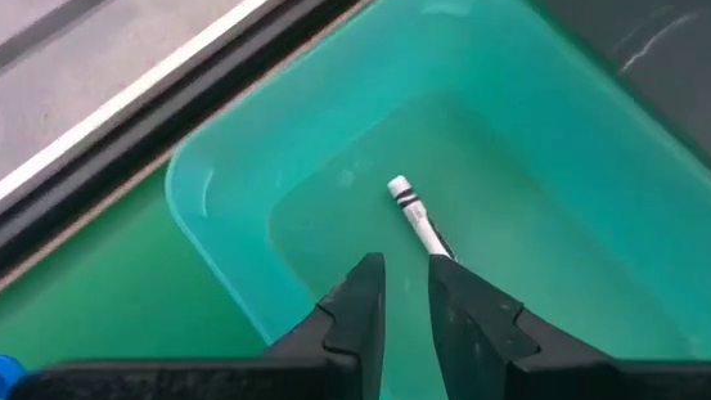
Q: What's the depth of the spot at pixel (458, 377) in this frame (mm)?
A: approximately 80 mm
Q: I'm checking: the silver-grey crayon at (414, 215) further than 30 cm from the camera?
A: no
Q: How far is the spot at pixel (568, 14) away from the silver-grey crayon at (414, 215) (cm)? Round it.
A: approximately 12 cm
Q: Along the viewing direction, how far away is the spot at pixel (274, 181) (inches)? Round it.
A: approximately 7 in
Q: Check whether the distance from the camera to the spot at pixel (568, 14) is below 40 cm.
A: yes
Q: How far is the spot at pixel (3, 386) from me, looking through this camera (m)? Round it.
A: approximately 0.13 m
